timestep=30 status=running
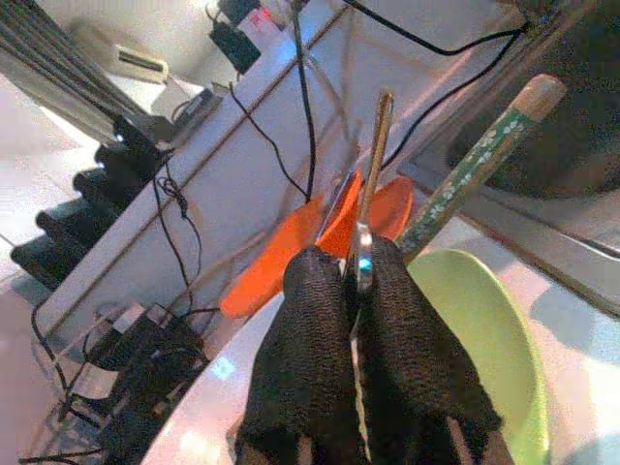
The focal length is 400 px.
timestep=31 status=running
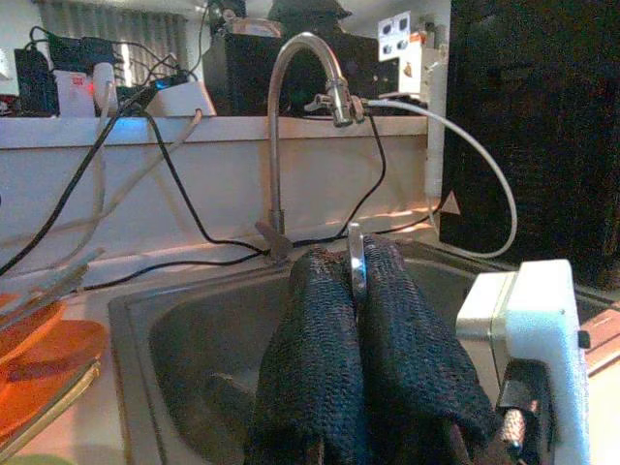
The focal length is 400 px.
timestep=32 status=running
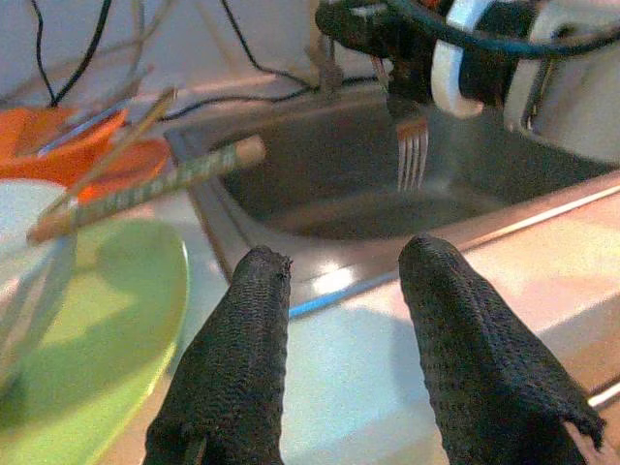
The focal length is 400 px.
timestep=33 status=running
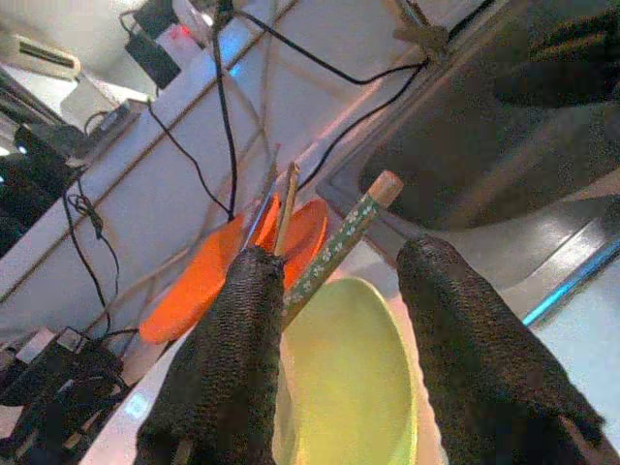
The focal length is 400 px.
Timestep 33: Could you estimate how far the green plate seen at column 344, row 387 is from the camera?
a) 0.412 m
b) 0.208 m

b) 0.208 m

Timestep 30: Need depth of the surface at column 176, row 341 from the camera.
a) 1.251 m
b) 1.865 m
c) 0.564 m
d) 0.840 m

c) 0.564 m

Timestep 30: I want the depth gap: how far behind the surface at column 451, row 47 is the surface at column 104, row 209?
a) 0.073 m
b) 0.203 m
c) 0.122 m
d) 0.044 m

c) 0.122 m

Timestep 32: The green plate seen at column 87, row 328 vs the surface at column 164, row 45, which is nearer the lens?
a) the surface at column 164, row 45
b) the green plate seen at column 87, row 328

b) the green plate seen at column 87, row 328

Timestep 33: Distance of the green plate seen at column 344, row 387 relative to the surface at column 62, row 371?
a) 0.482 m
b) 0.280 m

a) 0.482 m

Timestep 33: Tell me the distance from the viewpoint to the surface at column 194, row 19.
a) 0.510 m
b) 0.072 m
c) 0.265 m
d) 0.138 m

a) 0.510 m

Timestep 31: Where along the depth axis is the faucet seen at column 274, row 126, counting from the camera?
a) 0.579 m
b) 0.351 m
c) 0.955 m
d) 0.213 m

a) 0.579 m

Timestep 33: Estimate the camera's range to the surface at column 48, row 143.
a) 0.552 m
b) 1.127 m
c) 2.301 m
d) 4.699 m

a) 0.552 m

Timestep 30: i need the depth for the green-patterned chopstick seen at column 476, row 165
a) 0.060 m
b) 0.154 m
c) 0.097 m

c) 0.097 m

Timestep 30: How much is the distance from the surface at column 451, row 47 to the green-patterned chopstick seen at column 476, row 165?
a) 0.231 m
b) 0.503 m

b) 0.503 m

